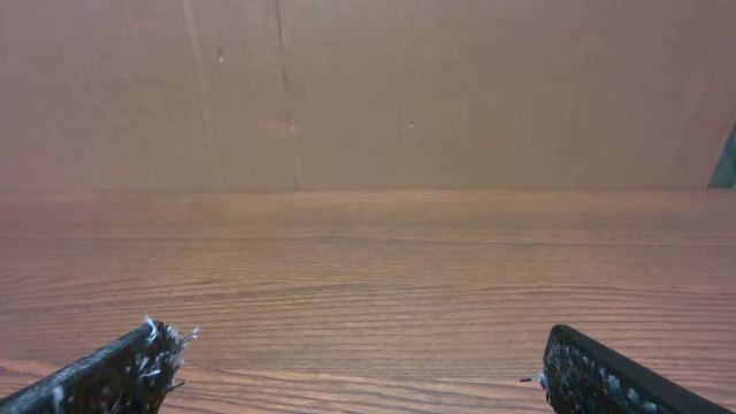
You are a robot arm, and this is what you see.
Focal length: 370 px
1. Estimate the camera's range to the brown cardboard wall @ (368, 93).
It's roughly 57.6 centimetres from the lens.
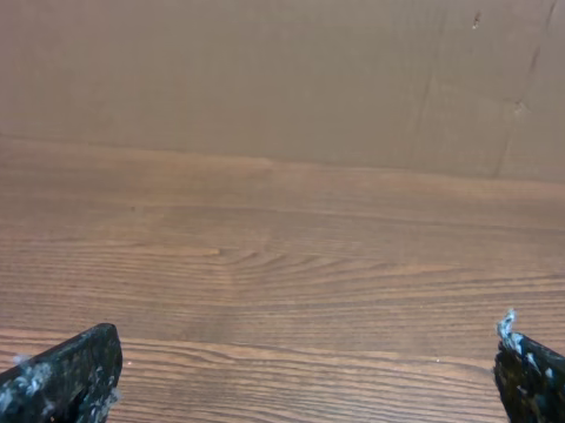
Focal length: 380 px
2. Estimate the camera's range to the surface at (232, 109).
It's roughly 59.3 centimetres from the lens.
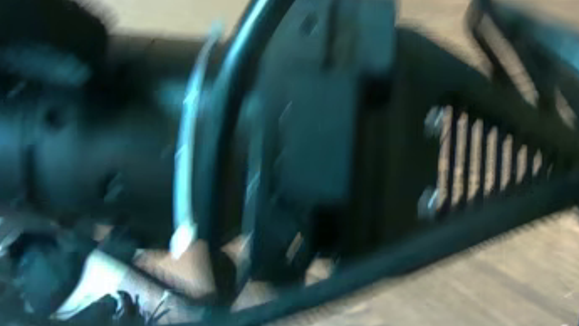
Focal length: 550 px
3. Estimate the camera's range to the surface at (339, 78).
It's roughly 11.2 centimetres from the lens.
